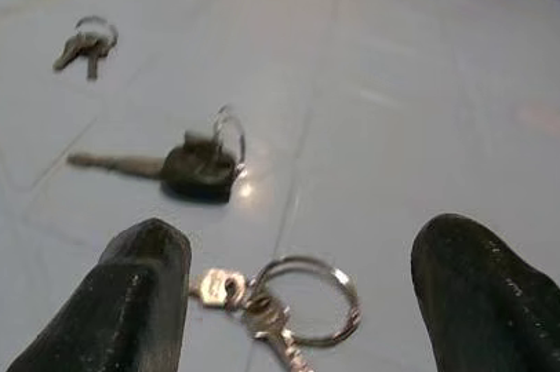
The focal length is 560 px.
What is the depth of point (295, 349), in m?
0.209
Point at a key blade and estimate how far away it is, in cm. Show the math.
Pixel: (141, 167)
Opposite edges: (67, 163), (161, 168)
Span in pixels = sqrt((161 - 67)**2 + (168 - 163)**2) = 94 px
True span ~ 4.6 cm
Depth = focal length * true span / span in pixels = 560 * 4.6 / 94 = 27.4 cm
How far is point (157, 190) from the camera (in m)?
0.272
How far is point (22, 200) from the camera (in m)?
0.250
